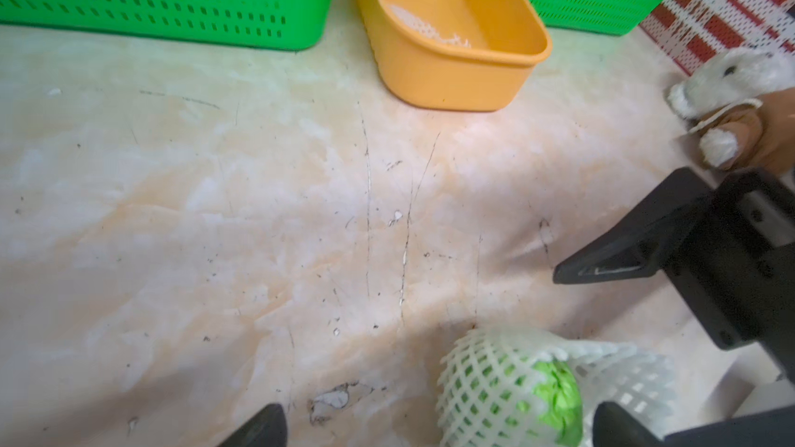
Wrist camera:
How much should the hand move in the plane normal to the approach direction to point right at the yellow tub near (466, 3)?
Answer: 3.5 cm right, 15.8 cm up
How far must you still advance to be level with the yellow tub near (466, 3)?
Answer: 41.6 cm
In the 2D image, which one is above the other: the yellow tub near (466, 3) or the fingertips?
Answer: the yellow tub near (466, 3)
